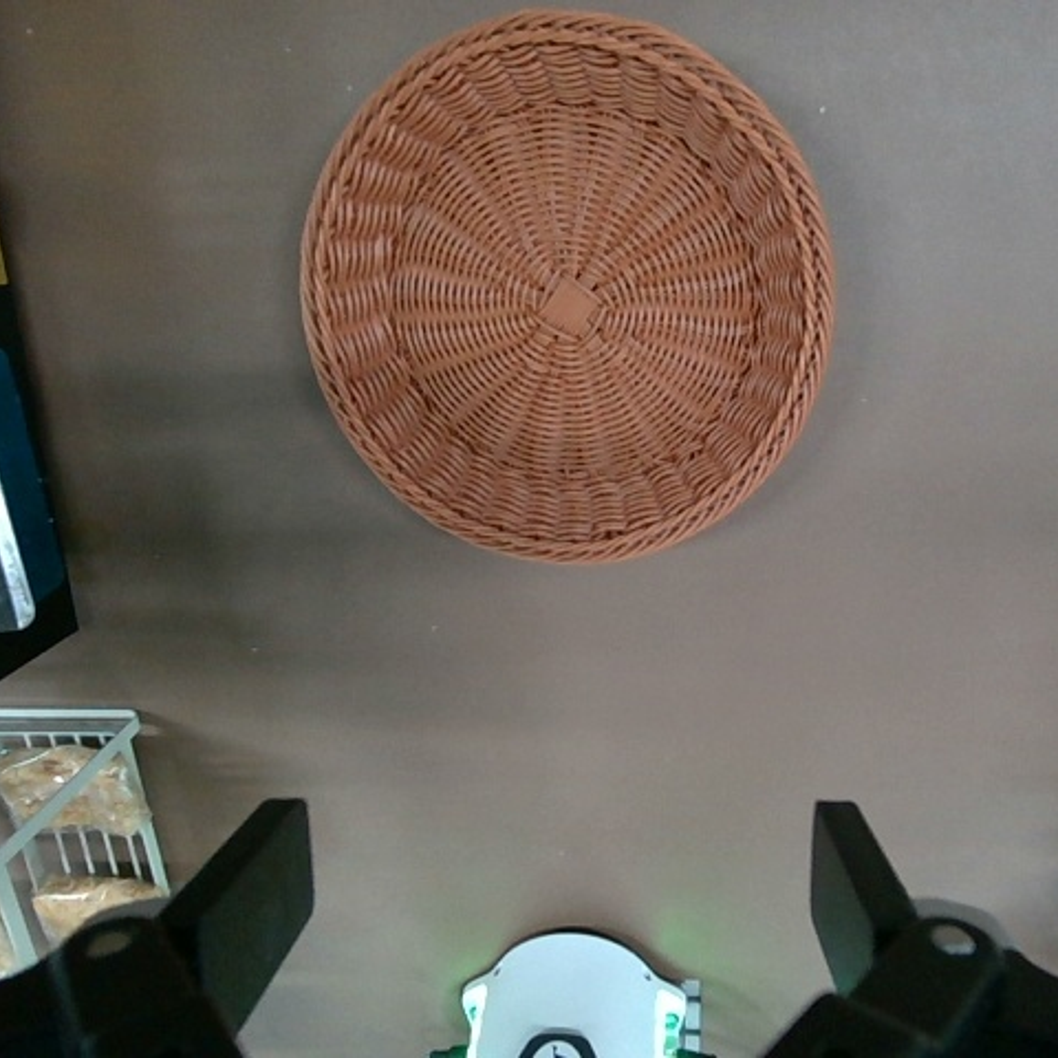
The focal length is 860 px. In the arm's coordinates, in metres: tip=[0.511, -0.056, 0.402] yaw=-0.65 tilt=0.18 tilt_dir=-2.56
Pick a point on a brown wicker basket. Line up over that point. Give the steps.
Brown wicker basket: pixel (569, 252)
Going straight down, the gripper lands at: (645, 415)
Offset right in the picture: about -0.043 m
Offset up in the picture: about 0.098 m
Picture right, in the arm's axes = (cos(yaw), sin(yaw)) = (cos(-0.65), sin(-0.65)) = (0.796, -0.605)
Picture up, in the arm's axes = (-sin(yaw), cos(yaw)) = (0.605, 0.796)
Move = offset right * picture right + offset up * picture up = -0.043 * (0.796, -0.605) + 0.098 * (0.605, 0.796) = (0.025, 0.104) m
Goal = tip + move = (0.511, -0.056) + (0.025, 0.104) = (0.536, 0.048) m
Distance to move = sqrt(0.025^2 + 0.104^2) = 0.107 m
Lined up to begin with (within 0.02 m)? 0.107 >= 0.02, so no
